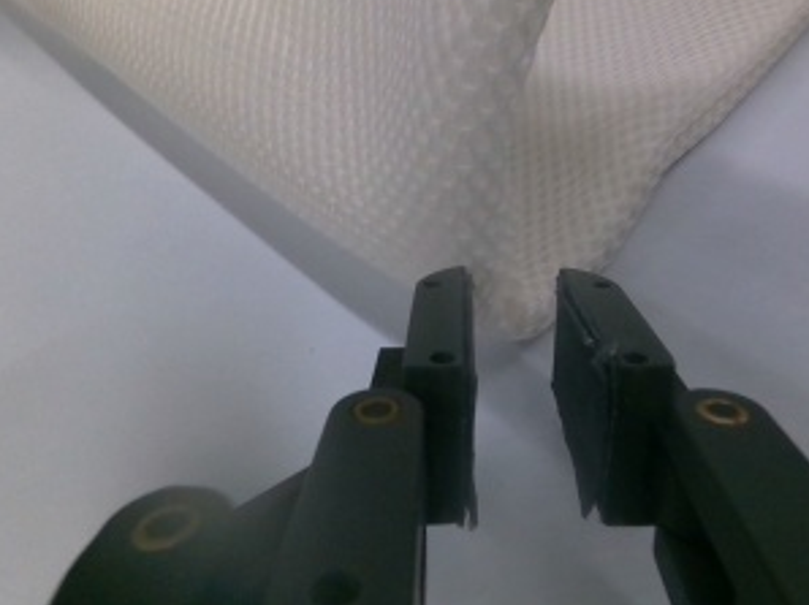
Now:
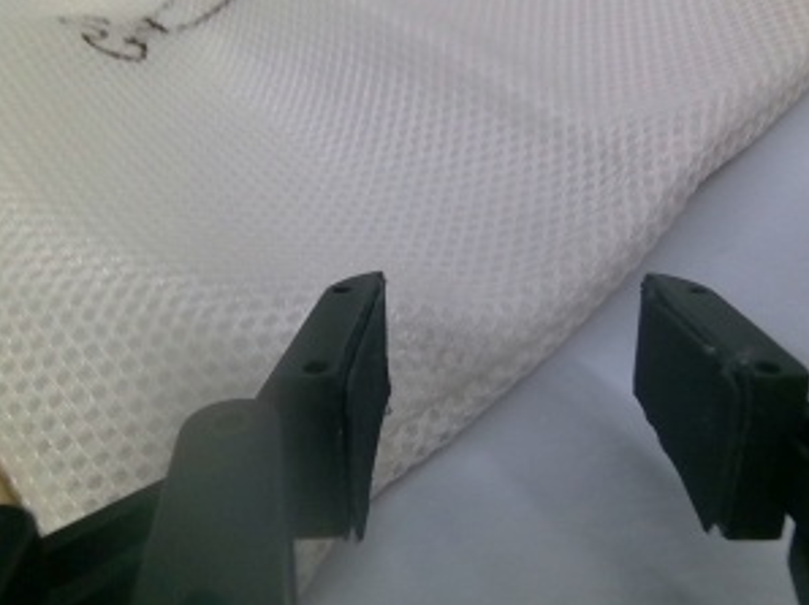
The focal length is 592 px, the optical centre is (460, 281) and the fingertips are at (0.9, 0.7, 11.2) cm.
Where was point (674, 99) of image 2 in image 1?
[633, 94]
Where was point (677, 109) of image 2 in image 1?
[635, 106]
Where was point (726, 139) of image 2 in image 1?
[684, 131]
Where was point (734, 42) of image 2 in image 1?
[691, 33]
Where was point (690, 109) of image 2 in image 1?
[650, 105]
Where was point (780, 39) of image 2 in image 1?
[734, 28]
